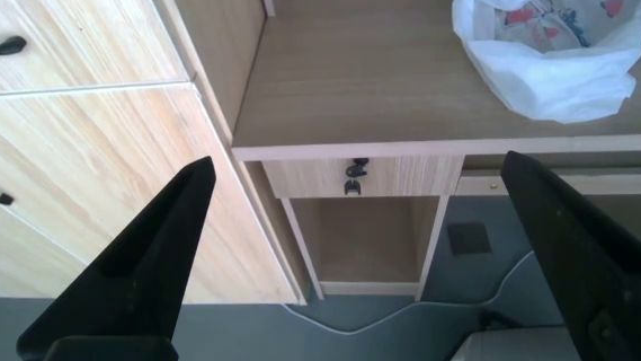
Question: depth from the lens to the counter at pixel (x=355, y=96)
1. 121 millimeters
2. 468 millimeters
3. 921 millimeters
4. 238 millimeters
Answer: 2. 468 millimeters

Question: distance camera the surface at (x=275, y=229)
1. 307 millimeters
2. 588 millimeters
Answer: 2. 588 millimeters

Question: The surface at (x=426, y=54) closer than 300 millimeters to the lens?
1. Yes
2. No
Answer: 2. No

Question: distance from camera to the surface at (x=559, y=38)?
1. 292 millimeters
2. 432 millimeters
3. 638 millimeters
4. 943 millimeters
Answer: 2. 432 millimeters

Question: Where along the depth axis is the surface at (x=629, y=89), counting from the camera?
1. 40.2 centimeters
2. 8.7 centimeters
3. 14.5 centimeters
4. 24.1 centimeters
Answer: 1. 40.2 centimeters

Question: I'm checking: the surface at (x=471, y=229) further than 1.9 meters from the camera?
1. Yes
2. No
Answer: 2. No

